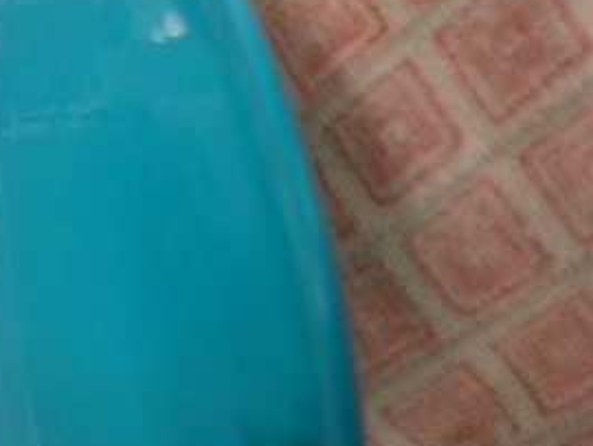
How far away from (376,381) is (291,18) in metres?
0.064

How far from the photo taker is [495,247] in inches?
4.16

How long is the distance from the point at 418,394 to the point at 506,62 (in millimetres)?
56

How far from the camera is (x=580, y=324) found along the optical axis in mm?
104

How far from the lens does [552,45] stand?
9.7 cm

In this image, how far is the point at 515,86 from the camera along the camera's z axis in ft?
0.330

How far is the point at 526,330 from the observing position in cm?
10.6

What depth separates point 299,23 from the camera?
0.113 meters

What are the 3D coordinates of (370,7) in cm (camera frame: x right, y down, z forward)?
(1.2, -3.4, 10.8)

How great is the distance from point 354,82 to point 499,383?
0.179ft

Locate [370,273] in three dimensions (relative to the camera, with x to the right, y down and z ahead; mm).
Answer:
(13, 9, 114)

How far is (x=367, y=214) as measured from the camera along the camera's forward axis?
113 mm

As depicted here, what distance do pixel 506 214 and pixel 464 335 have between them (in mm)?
21

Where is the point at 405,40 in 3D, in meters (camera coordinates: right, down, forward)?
(0.017, -0.029, 0.107)

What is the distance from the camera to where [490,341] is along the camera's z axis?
109 mm

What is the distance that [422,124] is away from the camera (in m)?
0.107
